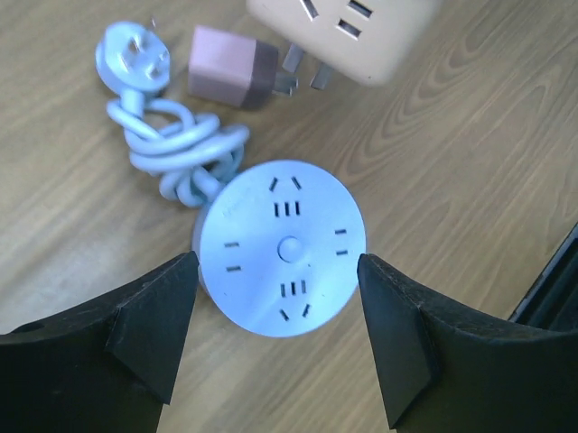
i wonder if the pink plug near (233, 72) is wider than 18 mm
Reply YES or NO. YES.
